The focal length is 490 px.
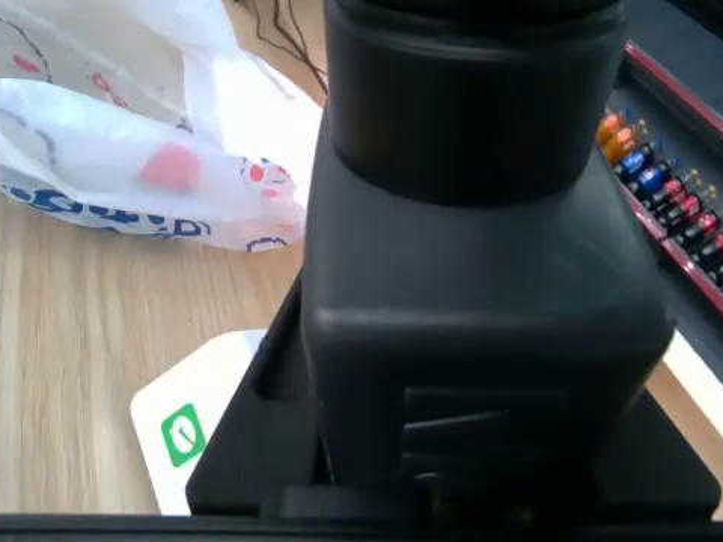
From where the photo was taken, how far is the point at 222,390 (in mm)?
171

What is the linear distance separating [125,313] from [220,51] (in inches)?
10.55

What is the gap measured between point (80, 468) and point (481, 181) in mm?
179

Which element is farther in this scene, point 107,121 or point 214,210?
point 214,210

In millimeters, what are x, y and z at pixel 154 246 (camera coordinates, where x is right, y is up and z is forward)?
(-109, 13, 265)

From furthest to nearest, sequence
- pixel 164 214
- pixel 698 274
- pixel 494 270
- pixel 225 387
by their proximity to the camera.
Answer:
pixel 698 274, pixel 164 214, pixel 225 387, pixel 494 270

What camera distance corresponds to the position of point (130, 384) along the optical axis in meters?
0.202

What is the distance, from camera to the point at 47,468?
6.53 inches

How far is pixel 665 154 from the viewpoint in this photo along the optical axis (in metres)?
2.146

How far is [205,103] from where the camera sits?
1.288ft

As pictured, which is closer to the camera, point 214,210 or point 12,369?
point 12,369

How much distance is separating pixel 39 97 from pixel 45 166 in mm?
24

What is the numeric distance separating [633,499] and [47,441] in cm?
18.1

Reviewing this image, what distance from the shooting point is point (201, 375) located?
6.97 inches

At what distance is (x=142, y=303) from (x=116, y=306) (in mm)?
13

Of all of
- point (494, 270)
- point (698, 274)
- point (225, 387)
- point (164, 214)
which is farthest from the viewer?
point (698, 274)

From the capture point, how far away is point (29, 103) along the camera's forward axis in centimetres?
17.7

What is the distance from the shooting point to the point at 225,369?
0.567 ft

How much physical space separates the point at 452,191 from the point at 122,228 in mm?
223

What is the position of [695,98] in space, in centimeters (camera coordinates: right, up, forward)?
(151.9, 78.6, 213.3)

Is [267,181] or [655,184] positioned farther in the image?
[655,184]

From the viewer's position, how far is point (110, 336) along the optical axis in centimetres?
21.1

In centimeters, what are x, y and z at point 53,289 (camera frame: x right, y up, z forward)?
(-12.6, -0.8, 20.7)
